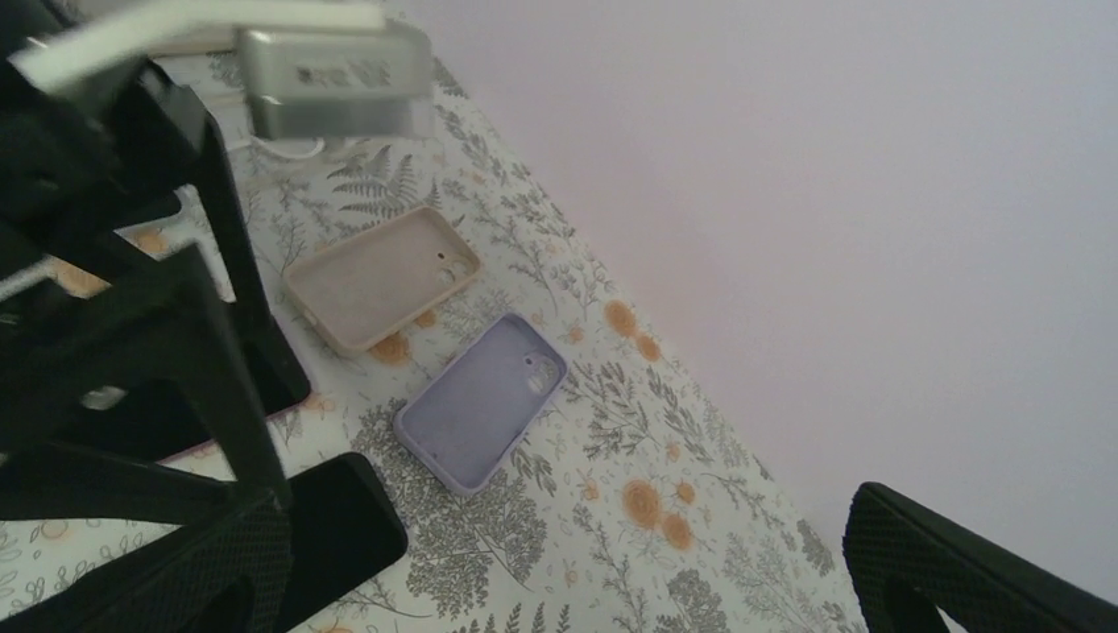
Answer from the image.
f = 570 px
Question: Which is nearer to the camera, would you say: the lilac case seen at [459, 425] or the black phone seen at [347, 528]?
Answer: Of the lilac case seen at [459, 425] and the black phone seen at [347, 528], the camera is closer to the black phone.

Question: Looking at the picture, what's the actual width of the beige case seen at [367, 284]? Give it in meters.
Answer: To fit around the beige case seen at [367, 284], the fingers should spread 0.077 m.

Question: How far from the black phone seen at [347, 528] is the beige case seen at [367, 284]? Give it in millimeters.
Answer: The beige case seen at [367, 284] and the black phone seen at [347, 528] sit about 174 mm from each other.

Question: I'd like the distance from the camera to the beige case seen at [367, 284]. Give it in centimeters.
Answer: From where the picture was taken, the beige case seen at [367, 284] is about 41.5 cm away.

